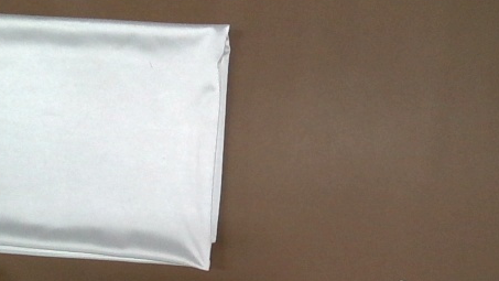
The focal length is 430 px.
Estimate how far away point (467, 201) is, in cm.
61.1
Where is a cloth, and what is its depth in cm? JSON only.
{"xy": [55, 137], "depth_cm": 62.6}
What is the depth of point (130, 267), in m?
0.64
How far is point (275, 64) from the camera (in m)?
0.61
